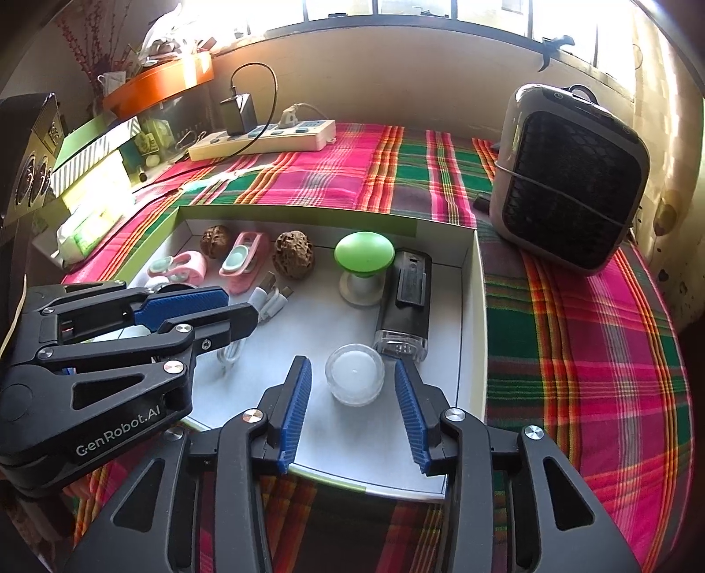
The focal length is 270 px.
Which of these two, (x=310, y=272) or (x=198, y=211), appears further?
(x=198, y=211)

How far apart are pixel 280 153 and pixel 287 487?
37.0 cm

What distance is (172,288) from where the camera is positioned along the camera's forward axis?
0.144 m

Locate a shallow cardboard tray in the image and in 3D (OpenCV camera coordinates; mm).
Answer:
(480, 282), at (65, -7, 126)

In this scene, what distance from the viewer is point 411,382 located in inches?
3.77

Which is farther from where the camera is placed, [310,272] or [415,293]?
[310,272]

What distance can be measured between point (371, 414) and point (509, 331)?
3.81 inches

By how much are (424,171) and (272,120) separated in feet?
1.310

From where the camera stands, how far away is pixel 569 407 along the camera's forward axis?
0.109m

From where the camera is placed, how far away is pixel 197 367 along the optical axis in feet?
0.460

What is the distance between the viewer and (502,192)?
166 millimetres

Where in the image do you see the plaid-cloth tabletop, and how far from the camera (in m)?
[573,352], 0.130 m

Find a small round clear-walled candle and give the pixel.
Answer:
(354,374)

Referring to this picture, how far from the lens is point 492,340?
14.3 cm

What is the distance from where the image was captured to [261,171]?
0.291 meters

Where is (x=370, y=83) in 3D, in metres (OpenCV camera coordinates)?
(0.037, -0.391, 0.388)

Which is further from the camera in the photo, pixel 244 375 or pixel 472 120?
pixel 472 120

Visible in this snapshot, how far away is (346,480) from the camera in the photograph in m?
0.101

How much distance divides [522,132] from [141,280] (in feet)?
0.978

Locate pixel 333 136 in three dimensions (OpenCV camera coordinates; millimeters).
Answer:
(-25, -239, 357)
